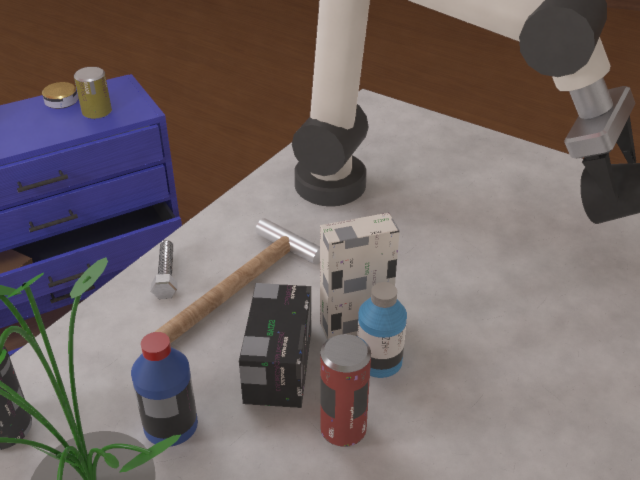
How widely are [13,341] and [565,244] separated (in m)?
1.612

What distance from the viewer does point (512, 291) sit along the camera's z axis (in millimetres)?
1084

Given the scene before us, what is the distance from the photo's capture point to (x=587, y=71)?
95.5 centimetres

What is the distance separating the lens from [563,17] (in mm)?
911

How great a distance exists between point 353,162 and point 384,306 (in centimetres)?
41.7

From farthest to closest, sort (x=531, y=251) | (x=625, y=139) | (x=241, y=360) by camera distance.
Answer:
(x=531, y=251), (x=625, y=139), (x=241, y=360)

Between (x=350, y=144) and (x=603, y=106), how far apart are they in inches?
14.45

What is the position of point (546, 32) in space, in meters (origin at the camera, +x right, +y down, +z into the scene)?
(0.268, -0.246, 0.930)

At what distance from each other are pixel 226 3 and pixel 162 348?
352.8 cm

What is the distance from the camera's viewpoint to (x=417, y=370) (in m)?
0.973

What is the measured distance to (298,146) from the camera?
119.3cm

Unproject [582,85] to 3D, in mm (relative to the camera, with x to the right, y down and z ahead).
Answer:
(323, -190, 965)

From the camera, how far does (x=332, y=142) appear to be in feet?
3.811

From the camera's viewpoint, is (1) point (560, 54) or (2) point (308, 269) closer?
(1) point (560, 54)

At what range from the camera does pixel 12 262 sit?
2029 millimetres

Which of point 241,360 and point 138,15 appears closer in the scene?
point 241,360

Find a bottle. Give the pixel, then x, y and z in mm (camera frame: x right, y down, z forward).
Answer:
(164, 390), at (-164, 158, 825)

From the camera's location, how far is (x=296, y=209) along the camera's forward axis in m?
1.229
